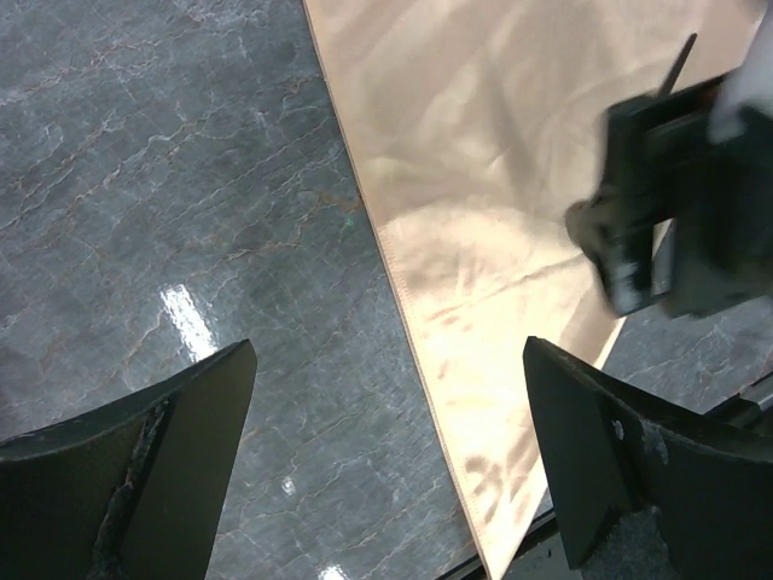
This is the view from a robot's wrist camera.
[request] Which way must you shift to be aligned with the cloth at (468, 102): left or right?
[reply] right
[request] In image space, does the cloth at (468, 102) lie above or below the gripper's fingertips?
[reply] above
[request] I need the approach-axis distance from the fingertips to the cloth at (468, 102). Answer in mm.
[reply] 233
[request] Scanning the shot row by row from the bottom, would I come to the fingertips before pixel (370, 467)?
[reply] no
